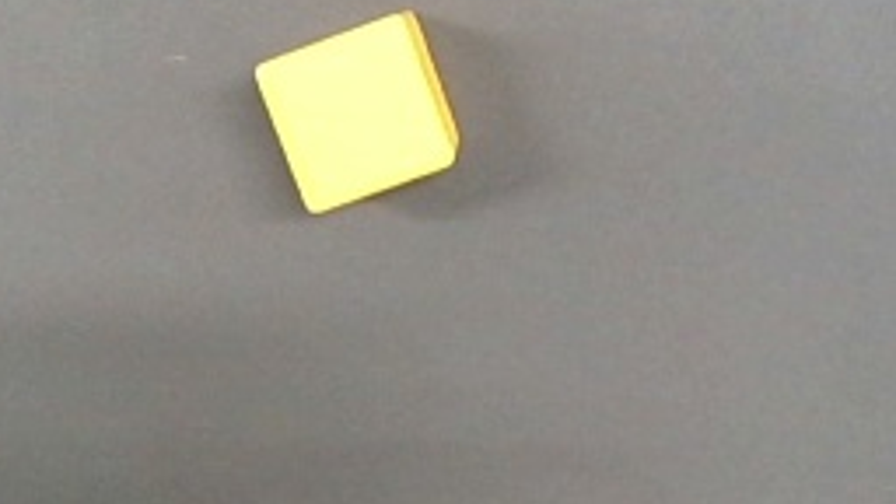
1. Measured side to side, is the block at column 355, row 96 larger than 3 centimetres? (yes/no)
Yes.
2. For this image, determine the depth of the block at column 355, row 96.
16.6 inches.
